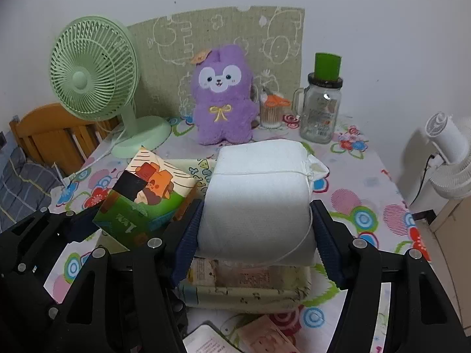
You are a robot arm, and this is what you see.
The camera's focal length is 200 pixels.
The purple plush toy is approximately 12.2 cm in width.
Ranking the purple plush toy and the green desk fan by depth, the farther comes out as the purple plush toy.
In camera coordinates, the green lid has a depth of 33.5 cm.
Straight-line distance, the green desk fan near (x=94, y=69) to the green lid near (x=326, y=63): 41.6 cm.
